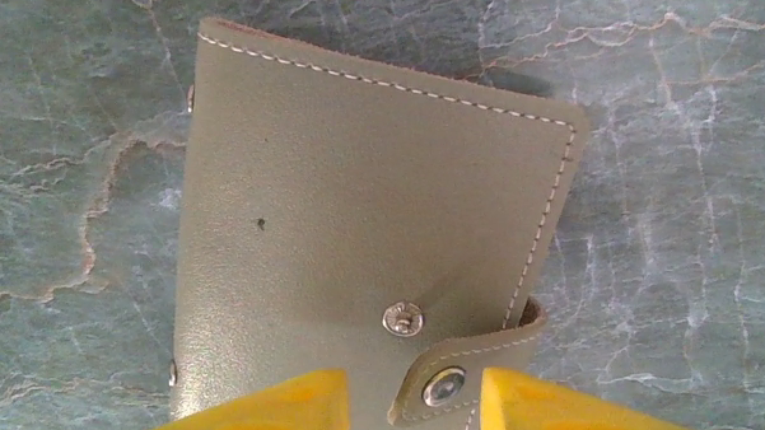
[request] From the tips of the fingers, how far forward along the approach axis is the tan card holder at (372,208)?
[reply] Close to 21 millimetres.
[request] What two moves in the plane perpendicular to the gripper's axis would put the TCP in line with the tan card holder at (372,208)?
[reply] You'd move 8 millimetres to the left and 28 millimetres up.
